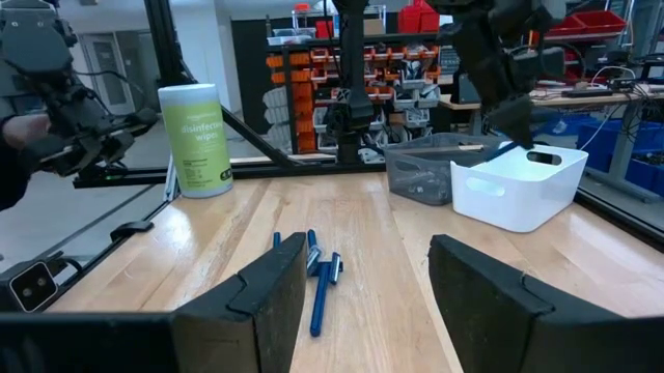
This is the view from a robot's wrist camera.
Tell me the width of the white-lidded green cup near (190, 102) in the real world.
~3.9 inches.
